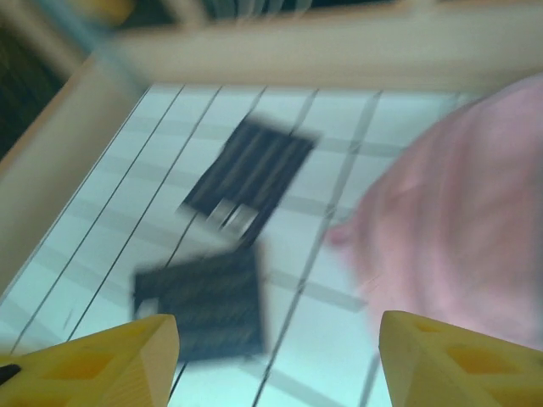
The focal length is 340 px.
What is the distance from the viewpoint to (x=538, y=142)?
0.24 metres

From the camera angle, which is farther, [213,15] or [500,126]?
[213,15]

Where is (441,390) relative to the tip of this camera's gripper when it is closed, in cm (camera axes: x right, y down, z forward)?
(2.9, -0.1, -3.2)

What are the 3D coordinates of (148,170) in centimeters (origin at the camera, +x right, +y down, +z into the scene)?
(-21.9, -6.6, 59.4)

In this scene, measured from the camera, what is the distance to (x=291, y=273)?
0.40 metres

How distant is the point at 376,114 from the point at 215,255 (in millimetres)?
291

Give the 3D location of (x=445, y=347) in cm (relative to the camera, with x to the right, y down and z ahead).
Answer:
(3.6, 2.9, 6.9)

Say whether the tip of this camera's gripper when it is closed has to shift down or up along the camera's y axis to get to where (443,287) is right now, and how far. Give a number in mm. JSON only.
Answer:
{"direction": "down", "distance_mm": 25}

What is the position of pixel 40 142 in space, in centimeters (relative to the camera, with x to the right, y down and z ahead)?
(-43.4, -12.1, 62.4)

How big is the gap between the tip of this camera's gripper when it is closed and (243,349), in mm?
297

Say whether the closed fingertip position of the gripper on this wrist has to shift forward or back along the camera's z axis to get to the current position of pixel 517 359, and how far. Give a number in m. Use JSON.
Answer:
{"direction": "back", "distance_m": 0.029}

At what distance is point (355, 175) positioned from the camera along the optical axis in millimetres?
429

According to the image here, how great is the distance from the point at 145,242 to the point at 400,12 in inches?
18.26

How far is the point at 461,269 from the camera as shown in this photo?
0.778ft

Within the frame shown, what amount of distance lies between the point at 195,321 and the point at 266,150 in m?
0.25

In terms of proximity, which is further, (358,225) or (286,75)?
(286,75)

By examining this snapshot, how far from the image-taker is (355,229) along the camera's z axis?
0.33 metres

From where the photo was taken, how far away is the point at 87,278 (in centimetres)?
51.9

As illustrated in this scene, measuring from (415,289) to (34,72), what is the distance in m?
0.71

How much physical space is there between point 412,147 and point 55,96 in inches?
25.58

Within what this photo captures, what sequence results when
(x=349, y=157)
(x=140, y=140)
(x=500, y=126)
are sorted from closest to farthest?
(x=500, y=126), (x=349, y=157), (x=140, y=140)

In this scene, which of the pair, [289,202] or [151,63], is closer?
[289,202]

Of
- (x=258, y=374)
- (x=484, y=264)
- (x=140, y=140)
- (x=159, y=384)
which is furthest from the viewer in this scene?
(x=140, y=140)

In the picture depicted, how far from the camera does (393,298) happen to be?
0.901 ft

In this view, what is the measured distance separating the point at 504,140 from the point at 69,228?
25.58 inches

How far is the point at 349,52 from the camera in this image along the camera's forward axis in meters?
0.47

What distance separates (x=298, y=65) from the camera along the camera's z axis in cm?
52.5
